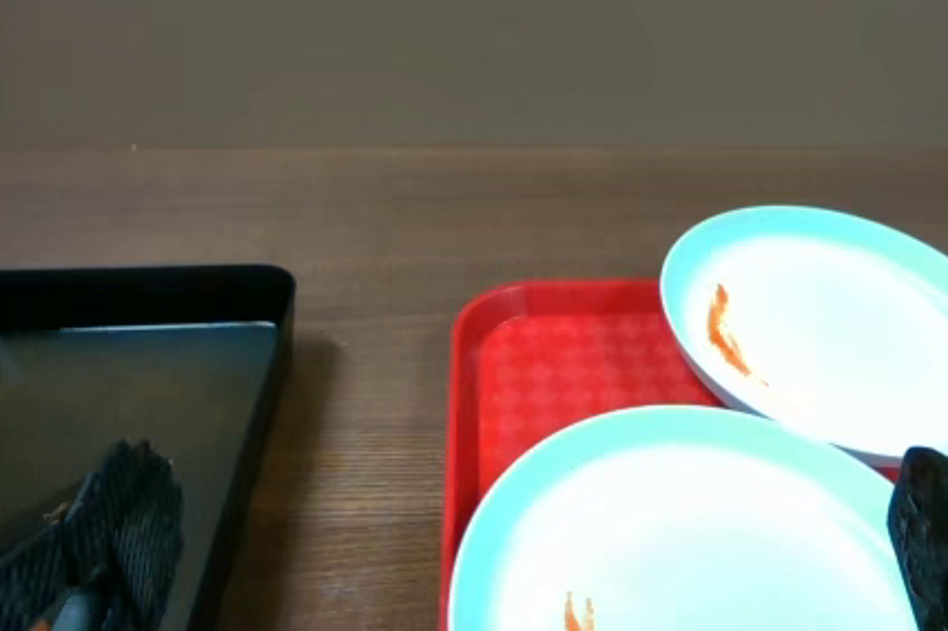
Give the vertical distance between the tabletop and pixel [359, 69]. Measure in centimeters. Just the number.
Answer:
6.8
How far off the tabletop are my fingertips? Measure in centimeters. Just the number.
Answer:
16.7
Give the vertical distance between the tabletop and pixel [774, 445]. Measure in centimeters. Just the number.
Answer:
1.8
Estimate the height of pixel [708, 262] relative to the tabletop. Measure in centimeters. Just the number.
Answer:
2.7
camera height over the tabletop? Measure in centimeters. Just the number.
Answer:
24.4
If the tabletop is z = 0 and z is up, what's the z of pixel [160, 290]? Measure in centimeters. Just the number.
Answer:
3.2
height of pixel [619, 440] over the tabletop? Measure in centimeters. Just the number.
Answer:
1.8
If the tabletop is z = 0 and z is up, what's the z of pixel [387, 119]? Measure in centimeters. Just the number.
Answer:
2.6
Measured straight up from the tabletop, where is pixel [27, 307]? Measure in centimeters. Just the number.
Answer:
2.2
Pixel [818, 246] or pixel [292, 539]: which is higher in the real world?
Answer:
pixel [818, 246]
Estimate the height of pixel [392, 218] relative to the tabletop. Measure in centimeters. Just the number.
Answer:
0.0
